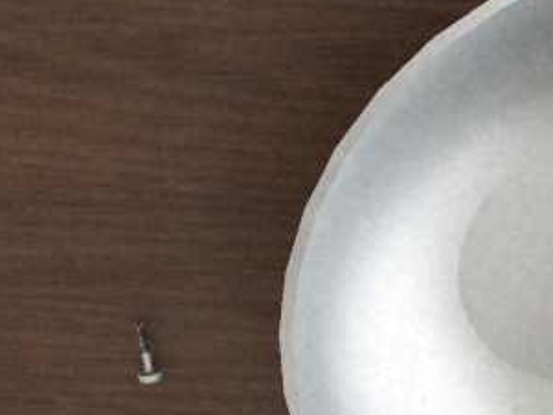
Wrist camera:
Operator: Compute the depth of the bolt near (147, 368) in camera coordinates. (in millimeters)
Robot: 246 millimeters
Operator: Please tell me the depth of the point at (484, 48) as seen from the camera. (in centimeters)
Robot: 19.9 centimeters
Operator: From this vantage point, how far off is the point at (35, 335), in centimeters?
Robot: 24.8 centimeters
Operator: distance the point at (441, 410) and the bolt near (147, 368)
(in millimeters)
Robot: 87 millimeters
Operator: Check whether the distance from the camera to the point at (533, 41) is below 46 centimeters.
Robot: yes
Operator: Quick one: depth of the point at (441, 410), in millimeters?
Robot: 245 millimeters
